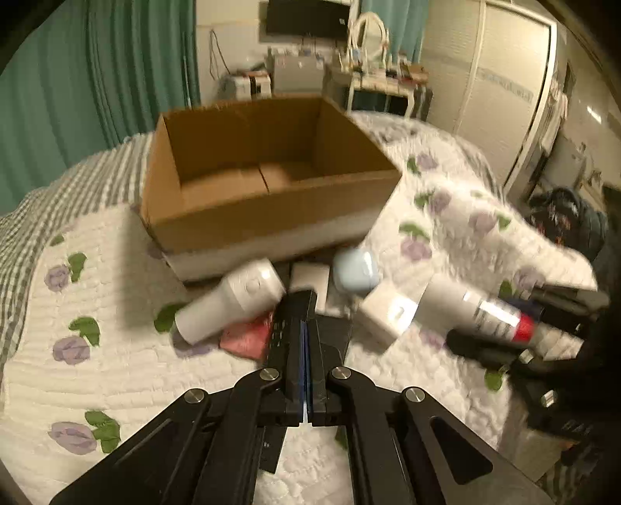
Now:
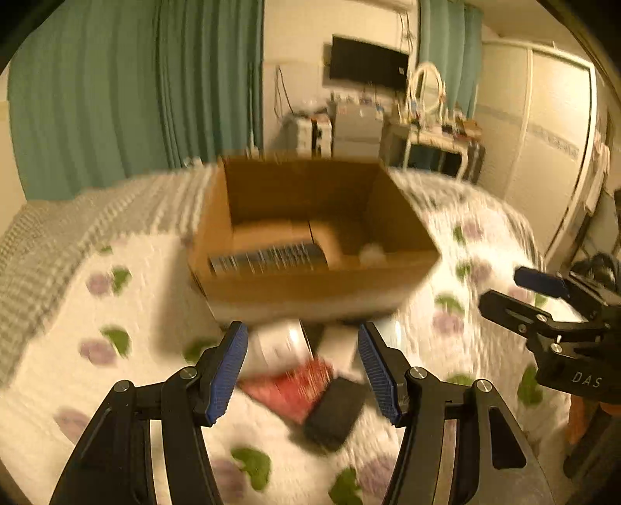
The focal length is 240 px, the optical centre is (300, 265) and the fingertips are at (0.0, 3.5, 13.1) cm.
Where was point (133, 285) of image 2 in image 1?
[90, 266]
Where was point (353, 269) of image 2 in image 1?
[313, 188]
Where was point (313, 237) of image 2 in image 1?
[265, 181]
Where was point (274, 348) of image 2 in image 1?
[247, 288]
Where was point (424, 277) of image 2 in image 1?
[386, 202]
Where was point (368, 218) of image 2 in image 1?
[318, 155]
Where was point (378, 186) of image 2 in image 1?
[324, 121]
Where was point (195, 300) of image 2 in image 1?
[155, 265]
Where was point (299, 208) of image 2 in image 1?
[247, 157]
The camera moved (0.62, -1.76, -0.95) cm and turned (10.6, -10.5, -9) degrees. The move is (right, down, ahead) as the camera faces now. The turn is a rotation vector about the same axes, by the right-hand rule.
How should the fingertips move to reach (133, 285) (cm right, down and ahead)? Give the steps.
Match in image 1: (90, 266)
Lens distortion: too large to triangulate
Depth ≈ 25.0 cm
Right of the camera ≈ -21.3 cm
Down from the camera ≈ 2.5 cm
From the fingertips = (right, down, depth) - fingertips = (-21.3, 2.5, 25.0) - (0.0, 3.5, 13.1) = (-21.3, -1.0, 11.9) cm
Would closing now pinch that exact spot? no
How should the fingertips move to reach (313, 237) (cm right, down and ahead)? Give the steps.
Match in image 1: (265, 181)
Lens distortion: too large to triangulate
Depth ≈ 34.0 cm
Right of the camera ≈ 1.7 cm
Down from the camera ≈ -4.1 cm
From the fingertips = (right, down, depth) - fingertips = (1.7, -4.1, 34.0) - (0.0, 3.5, 13.1) = (1.7, -7.6, 20.9) cm
Would closing now pinch that exact spot? no
